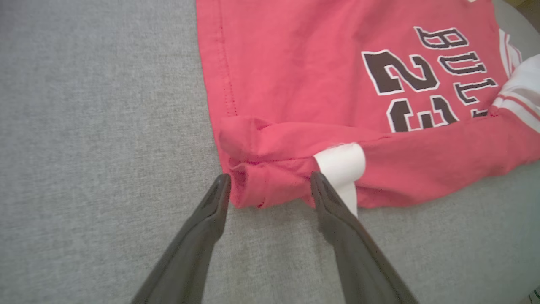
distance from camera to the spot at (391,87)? 17.1 cm
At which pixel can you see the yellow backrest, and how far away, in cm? I can't spot any yellow backrest.
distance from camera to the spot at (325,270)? 12.9 cm
